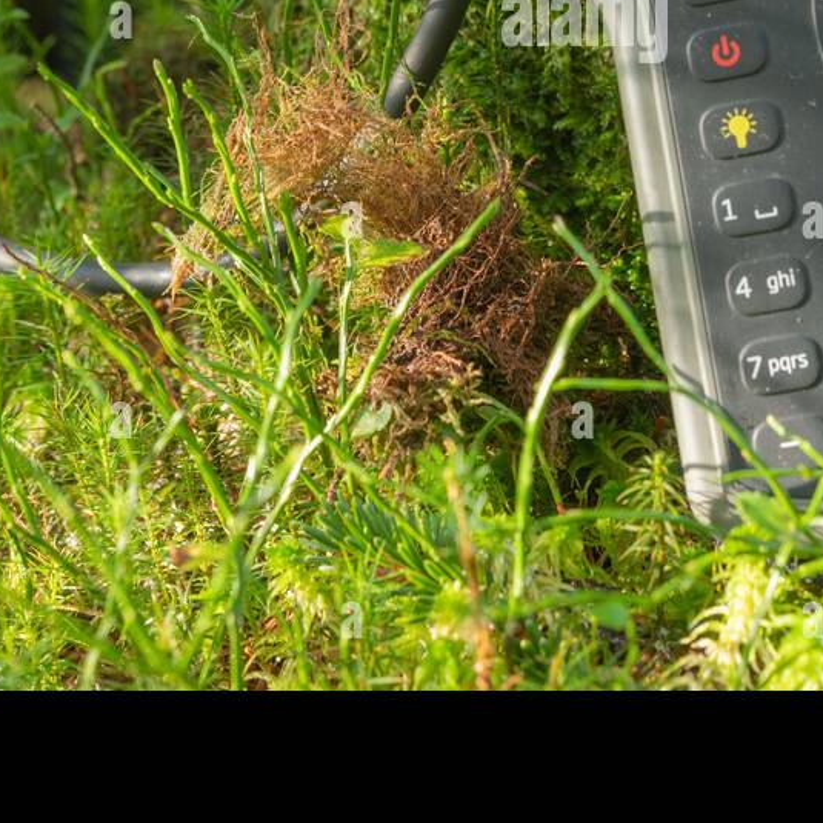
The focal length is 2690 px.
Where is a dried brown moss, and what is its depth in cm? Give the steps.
Pixel: (416, 211)
Endpoints: (259, 82), (539, 374)
Apparent size = √((539 − 259)² + (374 − 82)²) = 405 px
Physical size ≈ 7.2 cm
Distance from the camera = focal length × physical size / apparent size = 2690 × 7.2 / 405 = 47.8 cm
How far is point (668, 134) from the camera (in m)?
0.454
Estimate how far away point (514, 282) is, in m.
0.477
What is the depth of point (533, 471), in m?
0.462
